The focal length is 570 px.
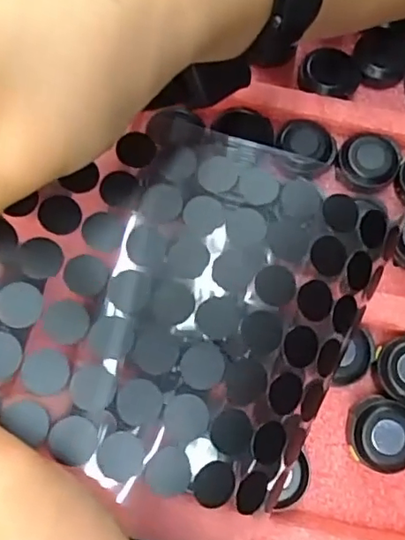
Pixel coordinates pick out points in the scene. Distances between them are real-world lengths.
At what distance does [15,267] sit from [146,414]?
60 millimetres

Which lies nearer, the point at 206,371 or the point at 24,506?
the point at 24,506

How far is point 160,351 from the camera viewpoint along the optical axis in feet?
0.584

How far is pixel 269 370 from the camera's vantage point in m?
0.182

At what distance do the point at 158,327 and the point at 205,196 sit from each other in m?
0.047

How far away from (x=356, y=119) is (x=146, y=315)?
16.2 cm

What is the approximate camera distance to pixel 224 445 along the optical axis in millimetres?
175

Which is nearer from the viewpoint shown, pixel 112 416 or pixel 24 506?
pixel 24 506

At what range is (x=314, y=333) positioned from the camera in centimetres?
18.9

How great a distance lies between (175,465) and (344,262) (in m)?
0.086

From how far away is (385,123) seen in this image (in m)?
0.277

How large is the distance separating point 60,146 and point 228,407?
0.302ft

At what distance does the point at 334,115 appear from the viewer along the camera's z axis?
279mm

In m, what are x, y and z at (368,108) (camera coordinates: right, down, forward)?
(0.083, -0.081, 0.281)

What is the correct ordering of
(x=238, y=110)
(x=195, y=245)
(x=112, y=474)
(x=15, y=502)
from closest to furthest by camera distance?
(x=15, y=502)
(x=112, y=474)
(x=195, y=245)
(x=238, y=110)

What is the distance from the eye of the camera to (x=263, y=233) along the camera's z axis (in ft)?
0.615

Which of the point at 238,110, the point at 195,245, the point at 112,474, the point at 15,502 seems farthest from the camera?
the point at 238,110

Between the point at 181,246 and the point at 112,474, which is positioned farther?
the point at 181,246

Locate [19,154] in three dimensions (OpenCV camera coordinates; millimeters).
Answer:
(-45, -29, 141)

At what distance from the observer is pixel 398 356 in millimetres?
248

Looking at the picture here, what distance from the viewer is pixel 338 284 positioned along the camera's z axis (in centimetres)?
19.3

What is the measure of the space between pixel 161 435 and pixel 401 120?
197mm

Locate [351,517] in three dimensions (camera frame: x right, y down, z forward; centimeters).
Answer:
(6.3, 10.3, 24.3)
